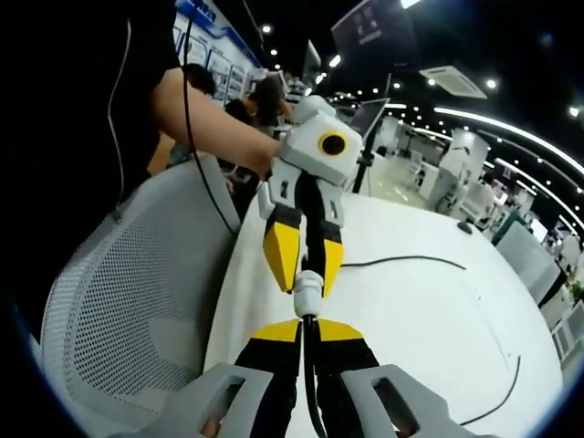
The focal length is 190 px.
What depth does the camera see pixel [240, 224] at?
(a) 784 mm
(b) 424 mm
(b) 424 mm
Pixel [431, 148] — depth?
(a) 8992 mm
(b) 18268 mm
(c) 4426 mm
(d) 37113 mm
(c) 4426 mm
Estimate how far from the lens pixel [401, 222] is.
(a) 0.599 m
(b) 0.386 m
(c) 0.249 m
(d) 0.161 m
(a) 0.599 m
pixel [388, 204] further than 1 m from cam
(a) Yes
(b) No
(b) No
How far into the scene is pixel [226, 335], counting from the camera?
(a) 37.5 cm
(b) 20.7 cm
(b) 20.7 cm
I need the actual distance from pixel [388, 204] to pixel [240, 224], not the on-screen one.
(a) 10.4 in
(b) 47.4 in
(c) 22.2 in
(c) 22.2 in
